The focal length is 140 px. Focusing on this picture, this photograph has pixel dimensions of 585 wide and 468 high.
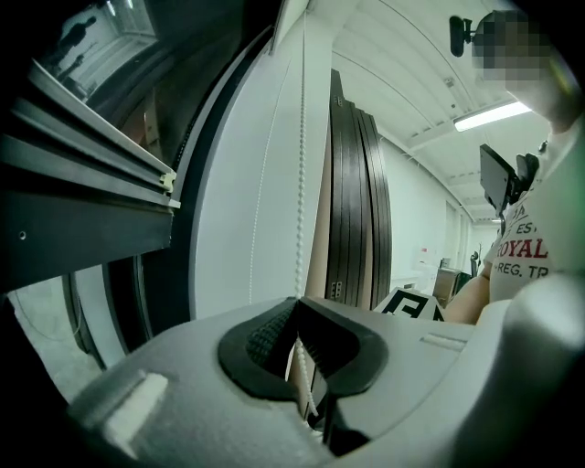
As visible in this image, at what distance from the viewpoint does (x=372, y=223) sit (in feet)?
1.781

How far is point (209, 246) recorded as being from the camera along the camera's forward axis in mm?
245

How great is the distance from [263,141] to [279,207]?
15.0 centimetres

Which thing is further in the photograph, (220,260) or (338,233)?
(338,233)

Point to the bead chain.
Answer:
[302, 183]

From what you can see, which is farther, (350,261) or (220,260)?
(350,261)

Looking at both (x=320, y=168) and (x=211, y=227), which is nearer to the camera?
(x=211, y=227)

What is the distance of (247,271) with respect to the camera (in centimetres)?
26.3

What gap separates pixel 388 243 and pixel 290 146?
0.586 metres

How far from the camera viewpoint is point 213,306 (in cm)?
24.7

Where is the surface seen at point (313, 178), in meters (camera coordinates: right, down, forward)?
(0.044, -0.120, 0.296)

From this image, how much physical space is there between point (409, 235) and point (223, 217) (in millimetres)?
2507

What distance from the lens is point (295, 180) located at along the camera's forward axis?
28.2 centimetres

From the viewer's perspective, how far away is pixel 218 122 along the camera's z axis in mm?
214

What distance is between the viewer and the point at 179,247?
211mm

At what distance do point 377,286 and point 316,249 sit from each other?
1.398ft

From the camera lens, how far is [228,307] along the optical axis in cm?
25.5

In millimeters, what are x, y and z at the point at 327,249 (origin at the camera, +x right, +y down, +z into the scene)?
(93, 49, 369)
